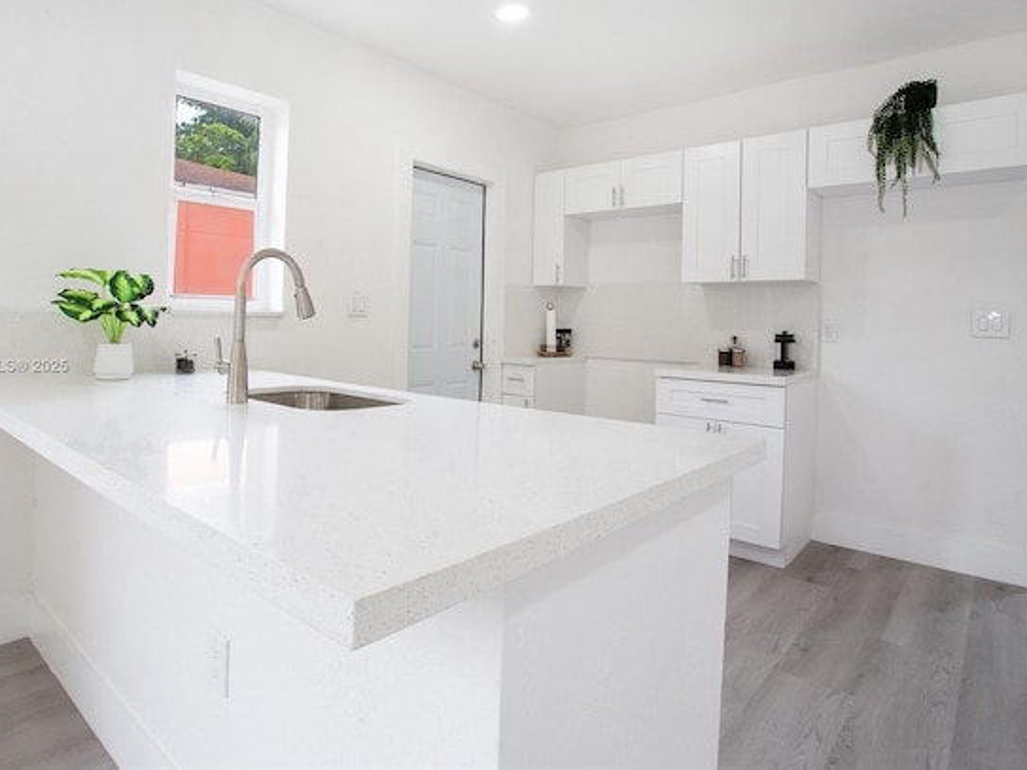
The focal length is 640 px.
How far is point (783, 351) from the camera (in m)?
3.500
